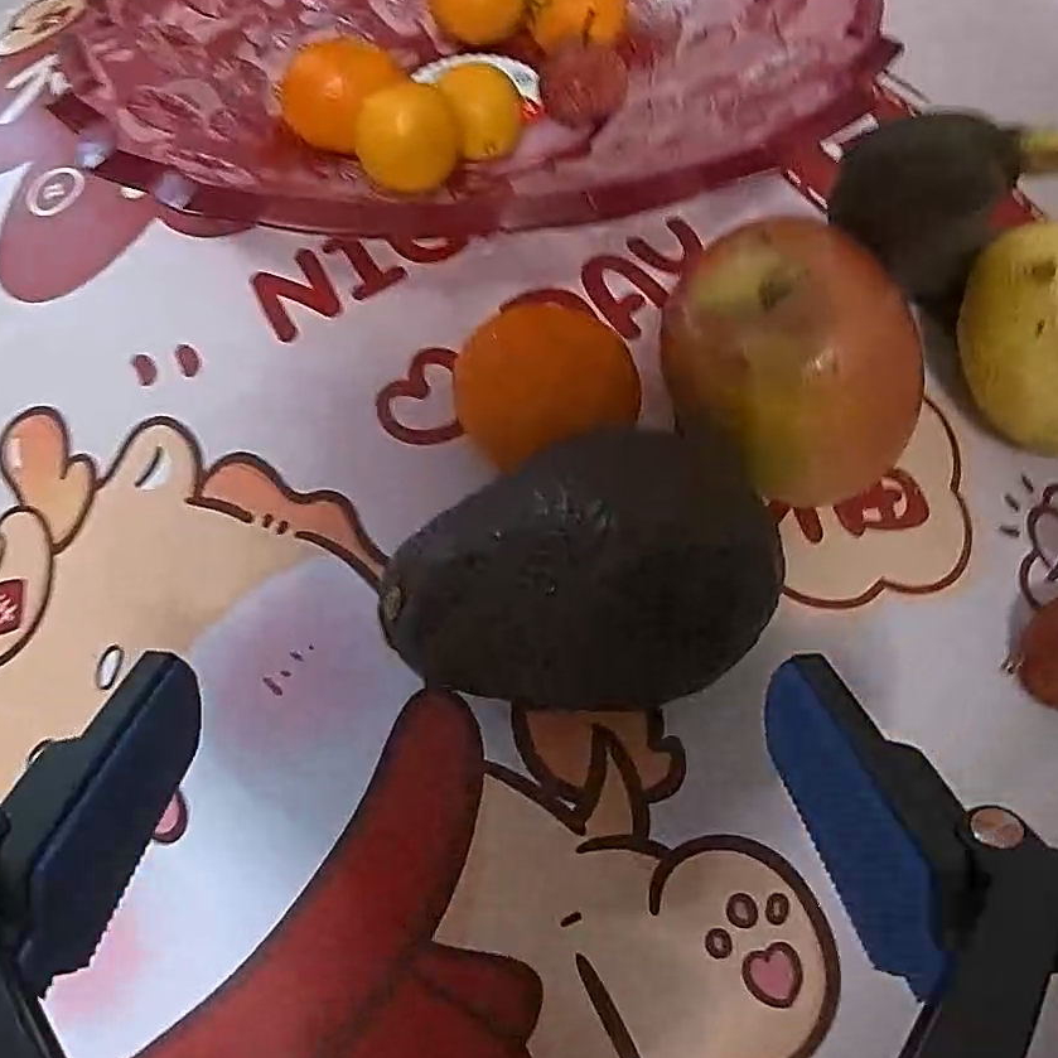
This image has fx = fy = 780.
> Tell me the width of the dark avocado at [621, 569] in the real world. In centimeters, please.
The dark avocado at [621, 569] has a width of 7.4cm.
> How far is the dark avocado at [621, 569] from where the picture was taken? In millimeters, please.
The distance from the camera to the dark avocado at [621, 569] is 136mm.
